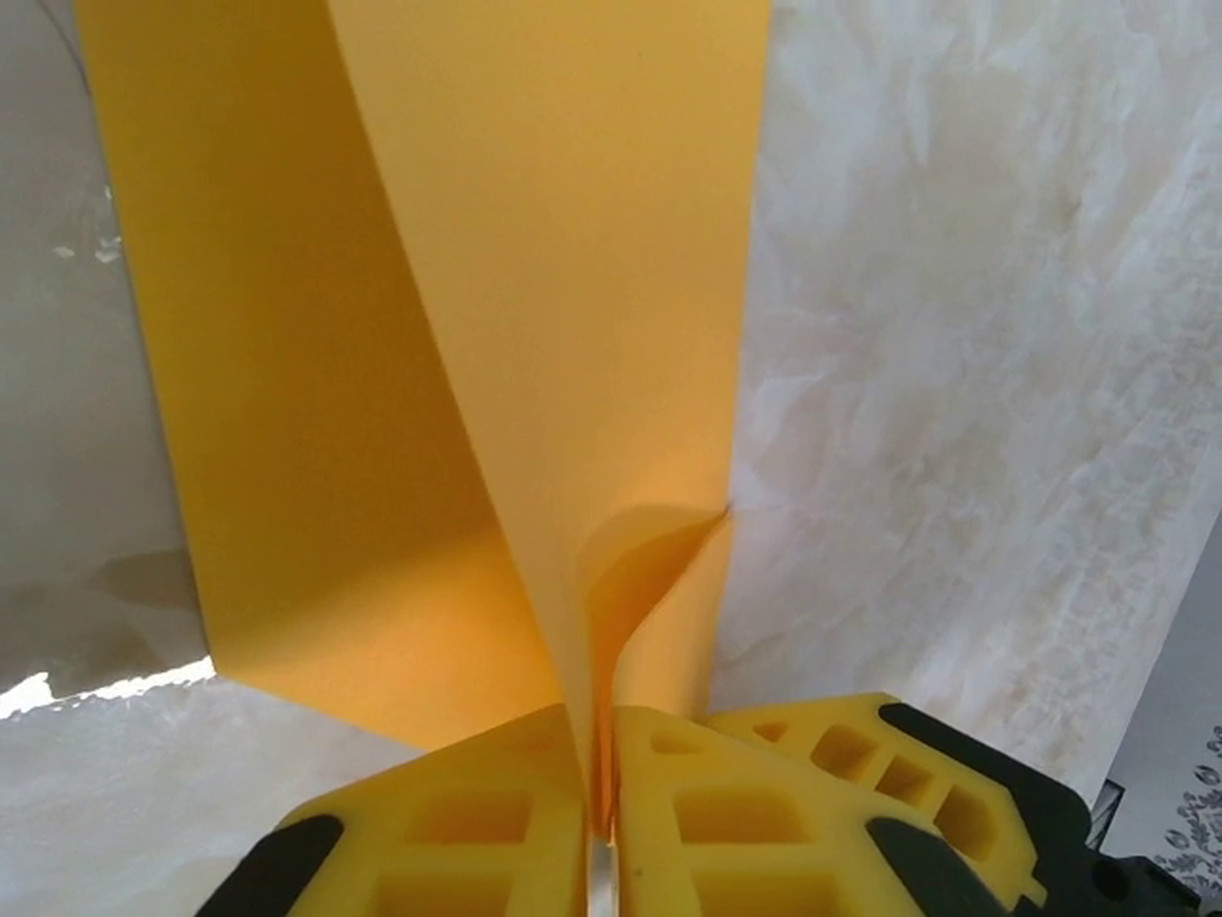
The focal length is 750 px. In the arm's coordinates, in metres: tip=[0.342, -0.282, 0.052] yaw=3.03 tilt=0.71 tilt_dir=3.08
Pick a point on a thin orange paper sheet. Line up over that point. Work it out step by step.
Thin orange paper sheet: at (434, 237)
Spot straight below the gripper: (476, 628)
Offset right in the image ≈ 0.000 m
Offset up in the image ≈ 0.057 m
Image right, in the arm's axes = (cos(yaw), sin(yaw)) = (cos(3.03), sin(3.03)) = (-0.994, 0.111)
Image up, in the arm's axes = (-sin(yaw), cos(yaw)) = (-0.111, -0.994)
Move = offset right · image right + offset up · image up = 0.000 · (-0.994, 0.111) + 0.057 · (-0.111, -0.994) = (-0.006, -0.057) m
Goal = tip + move = (0.342, -0.282) + (-0.006, -0.057) = (0.336, -0.339) m
Length of the move = √((-0.006)² + (-0.057)²) = 0.057 m
Lined up before moving (within 0.02 m)? 0.057 ≥ 0.02, so no
